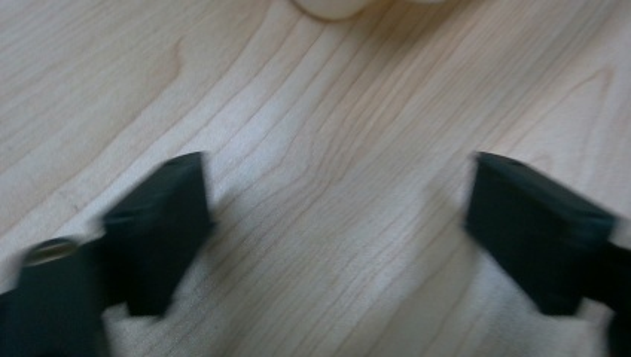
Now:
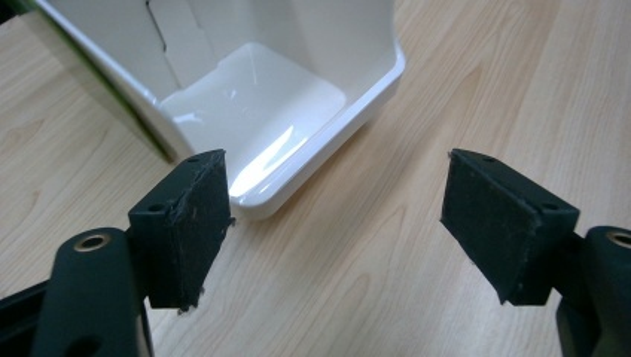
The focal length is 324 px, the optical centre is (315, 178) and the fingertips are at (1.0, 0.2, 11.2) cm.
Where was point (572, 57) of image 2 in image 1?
out of view
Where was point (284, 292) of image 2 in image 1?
[410, 160]
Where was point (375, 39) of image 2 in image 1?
out of view
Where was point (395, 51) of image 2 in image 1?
out of view
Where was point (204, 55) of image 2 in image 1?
out of view
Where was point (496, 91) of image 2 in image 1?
out of view
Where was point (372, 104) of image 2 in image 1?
out of view
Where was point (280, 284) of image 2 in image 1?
[403, 147]
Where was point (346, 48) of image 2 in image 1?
out of view
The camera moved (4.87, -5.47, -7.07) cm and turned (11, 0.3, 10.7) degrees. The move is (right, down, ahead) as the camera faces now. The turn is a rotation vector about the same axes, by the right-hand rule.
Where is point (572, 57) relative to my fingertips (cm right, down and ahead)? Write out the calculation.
Match in image 1: out of view, so can't triangulate
Depth ~ 26.2 cm
Right of the camera ~ 21.0 cm
Down from the camera ~ -10.0 cm
Offset = (right, down, depth) - fingertips = (21.0, -10.0, 26.2) - (1.0, 0.2, 11.2) = (20.0, -10.2, 15.0) cm
If I closed now, would that point be between the fingertips? no
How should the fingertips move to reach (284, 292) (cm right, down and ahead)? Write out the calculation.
Match in image 1: (410, 160)
Lens distortion: small
Without the rotation = (410, 160) rotated by (-11, -0.3, -10.7) degrees = (409, 205)
Parallax in x = 409 - 284 = 125 px
Pixels from centre = 409 - 315 = 94 px
Depth = (focal length * move right - pixels from centre * move ahead) / parallax = (324 * 4.87 - 94 * (-7.07)) / 125 = (1577.88 - (-664.58)) / 125 = 2242.46 / 125 = 17.9 cm
Right of the camera = (x - centre x) * depth / focal length = (284 - 315) * 17.9 / 324 = -1.7 cm
Down from the camera = (y - centre y) * depth / focal length = (292 - 178) * 17.9 / 324 = 6.3 cm
Offset = (right, down, depth) - fingertips = (-1.7, 6.3, 17.9) - (1.0, 0.2, 11.2) = (-2.7, 6.1, 6.7) cm
If I closed now, would that point be between the fingertips? no
